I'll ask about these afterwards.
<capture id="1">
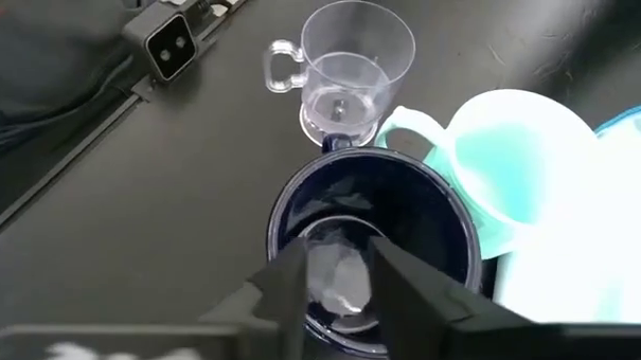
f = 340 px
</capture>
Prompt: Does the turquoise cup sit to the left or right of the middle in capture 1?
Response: Right.

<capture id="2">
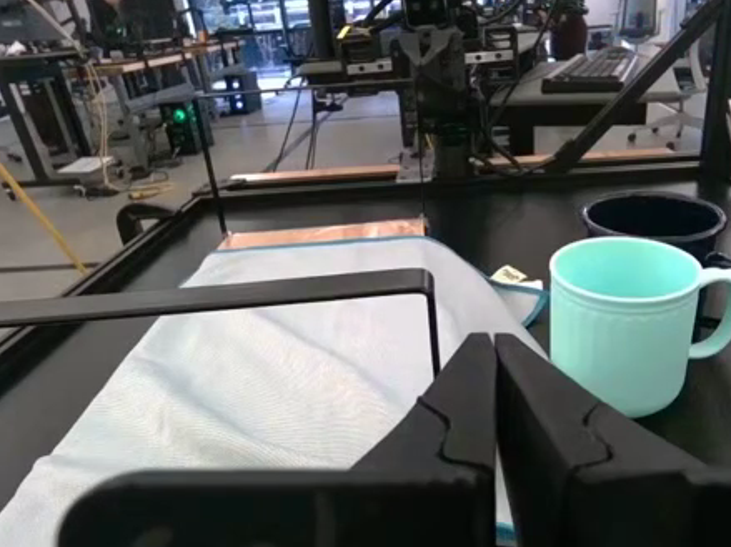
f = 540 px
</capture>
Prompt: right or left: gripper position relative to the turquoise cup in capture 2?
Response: Left.

